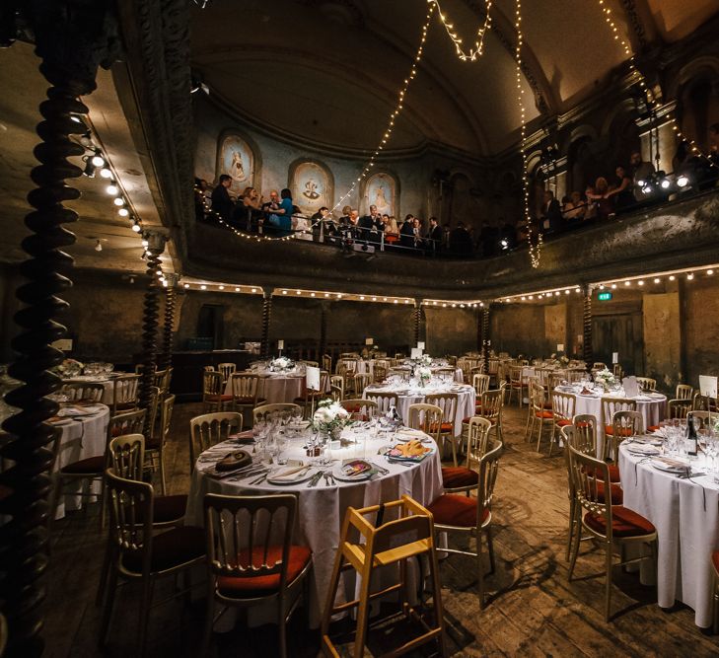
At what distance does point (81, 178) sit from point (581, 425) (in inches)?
230

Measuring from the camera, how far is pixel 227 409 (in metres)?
7.06

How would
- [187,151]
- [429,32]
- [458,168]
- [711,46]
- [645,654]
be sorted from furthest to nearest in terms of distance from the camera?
[458,168], [429,32], [711,46], [187,151], [645,654]

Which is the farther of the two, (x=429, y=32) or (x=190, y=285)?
(x=429, y=32)

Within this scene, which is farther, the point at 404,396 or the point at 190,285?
the point at 190,285

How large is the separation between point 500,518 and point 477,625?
1.57 m

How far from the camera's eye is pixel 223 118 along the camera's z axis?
12797 millimetres

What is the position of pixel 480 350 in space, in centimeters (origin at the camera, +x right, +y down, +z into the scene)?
(535, 96, 1616)

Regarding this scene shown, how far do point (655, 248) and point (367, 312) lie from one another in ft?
32.6

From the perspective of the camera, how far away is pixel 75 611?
2449 millimetres

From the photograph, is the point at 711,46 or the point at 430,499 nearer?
the point at 430,499

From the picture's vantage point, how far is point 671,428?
3295 millimetres

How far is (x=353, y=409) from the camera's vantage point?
235 inches

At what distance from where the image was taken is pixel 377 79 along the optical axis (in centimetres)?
1440

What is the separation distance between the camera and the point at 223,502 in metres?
1.79

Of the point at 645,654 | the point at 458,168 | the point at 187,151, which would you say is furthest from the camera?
the point at 458,168

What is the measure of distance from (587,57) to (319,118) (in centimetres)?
955

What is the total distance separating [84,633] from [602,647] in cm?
315

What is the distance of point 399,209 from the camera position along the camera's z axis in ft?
54.5

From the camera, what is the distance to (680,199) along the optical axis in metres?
7.56

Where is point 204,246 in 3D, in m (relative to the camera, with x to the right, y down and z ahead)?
(-3.93, -2.10, 9.30)

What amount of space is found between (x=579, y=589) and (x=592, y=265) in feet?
29.0

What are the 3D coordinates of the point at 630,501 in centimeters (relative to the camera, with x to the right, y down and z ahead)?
(211, 134, 285)
